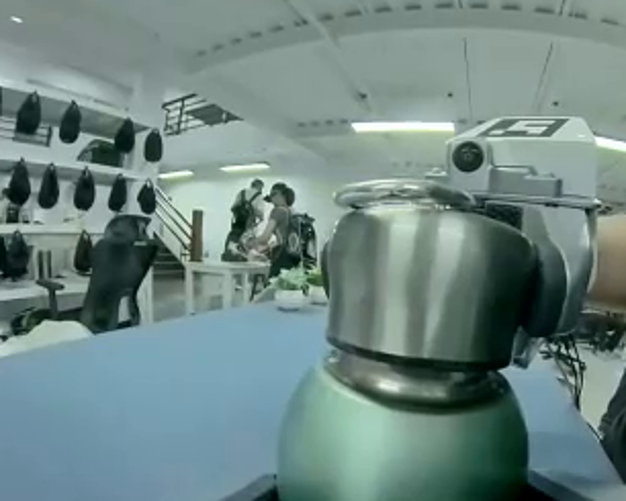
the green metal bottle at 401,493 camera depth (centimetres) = 6
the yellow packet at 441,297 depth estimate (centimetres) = no yellow packet in view
